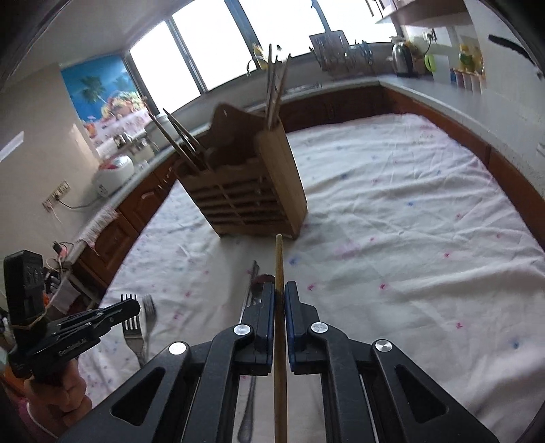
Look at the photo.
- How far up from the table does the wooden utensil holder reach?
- It stands 15.7 centimeters high.
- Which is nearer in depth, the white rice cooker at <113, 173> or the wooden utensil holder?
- The wooden utensil holder is in front.
